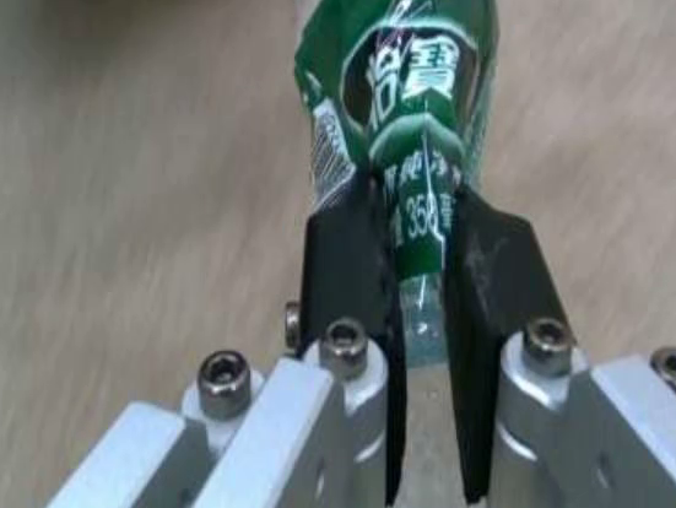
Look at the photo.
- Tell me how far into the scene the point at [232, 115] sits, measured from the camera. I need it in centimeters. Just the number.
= 37.6
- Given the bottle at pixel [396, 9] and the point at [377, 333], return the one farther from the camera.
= bottle at pixel [396, 9]
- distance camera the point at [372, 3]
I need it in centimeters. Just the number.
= 13.5
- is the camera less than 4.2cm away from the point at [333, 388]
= No
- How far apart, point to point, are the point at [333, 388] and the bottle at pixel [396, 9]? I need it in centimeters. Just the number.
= 7.8
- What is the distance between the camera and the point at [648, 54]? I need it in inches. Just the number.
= 18.7
